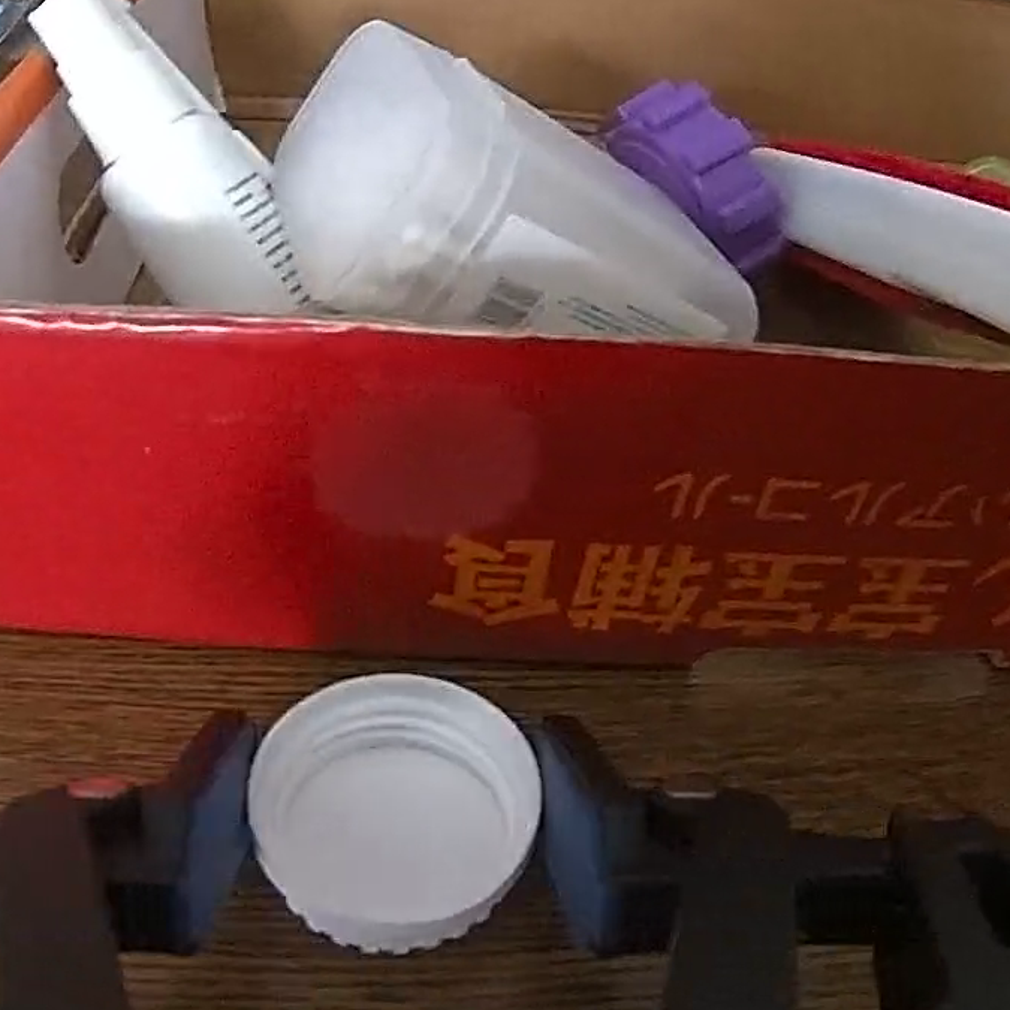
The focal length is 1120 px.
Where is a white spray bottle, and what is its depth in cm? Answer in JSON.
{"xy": [166, 177], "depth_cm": 20.5}
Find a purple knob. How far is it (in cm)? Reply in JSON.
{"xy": [698, 169], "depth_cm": 23.8}
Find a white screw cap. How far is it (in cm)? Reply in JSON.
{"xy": [397, 826], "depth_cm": 14.2}
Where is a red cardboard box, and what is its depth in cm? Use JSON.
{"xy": [555, 506], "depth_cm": 15.8}
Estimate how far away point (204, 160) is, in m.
0.206
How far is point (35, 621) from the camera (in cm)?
18.7
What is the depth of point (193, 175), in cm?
20.5
